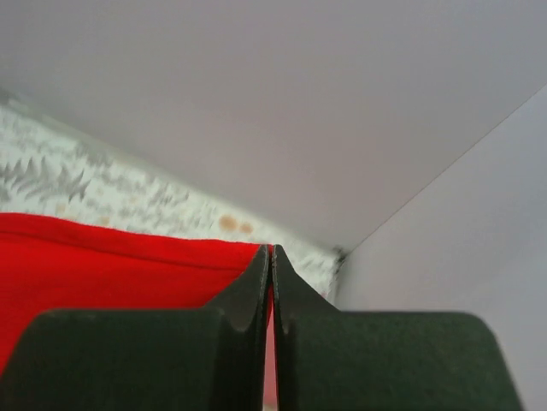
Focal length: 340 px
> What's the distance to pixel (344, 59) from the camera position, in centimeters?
Around 48.1 cm
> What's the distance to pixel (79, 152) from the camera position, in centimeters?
Around 66.8 cm
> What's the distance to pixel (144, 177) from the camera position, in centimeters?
Around 69.5 cm
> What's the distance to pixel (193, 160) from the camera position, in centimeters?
Around 69.5 cm
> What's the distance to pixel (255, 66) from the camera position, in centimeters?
Around 52.1 cm
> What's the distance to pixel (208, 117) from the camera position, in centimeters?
Around 61.1 cm
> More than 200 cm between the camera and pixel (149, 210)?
No
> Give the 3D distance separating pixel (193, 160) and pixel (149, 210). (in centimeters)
Around 13.4 cm
